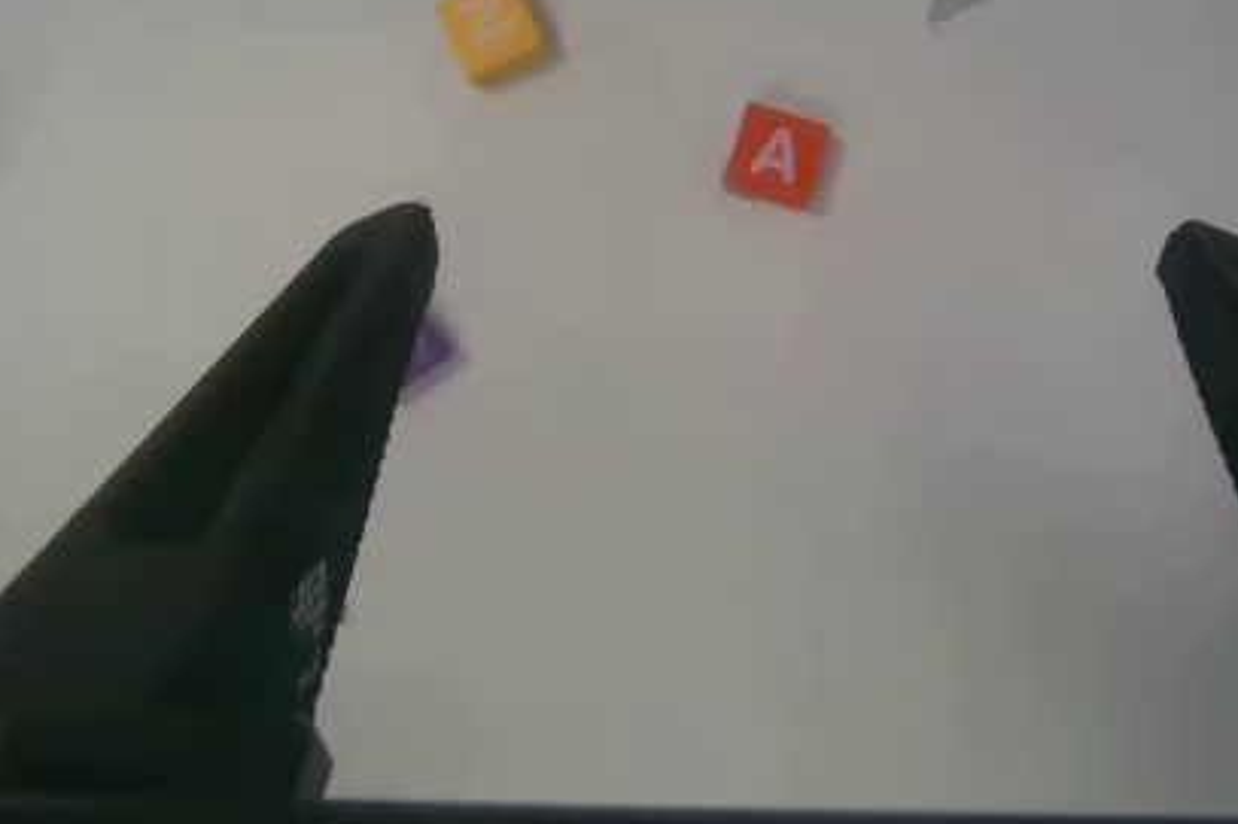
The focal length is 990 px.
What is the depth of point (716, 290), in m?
0.349
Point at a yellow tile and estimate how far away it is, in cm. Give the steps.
Position in the image: (488, 7)
Opposite edges: (450, 45), (529, 13)
Span in the image = √((529 - 450)² + (45 - 13)²) = 85 px
Real span ≈ 2.9 cm
Depth = focal length × real span / span in the image = 990 × 2.9 / 85 = 33.8 cm
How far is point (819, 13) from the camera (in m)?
0.354
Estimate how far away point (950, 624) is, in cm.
34.3
